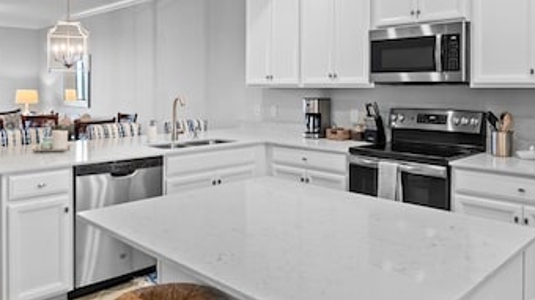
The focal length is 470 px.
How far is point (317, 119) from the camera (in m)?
4.29
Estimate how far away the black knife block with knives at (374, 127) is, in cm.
377.9
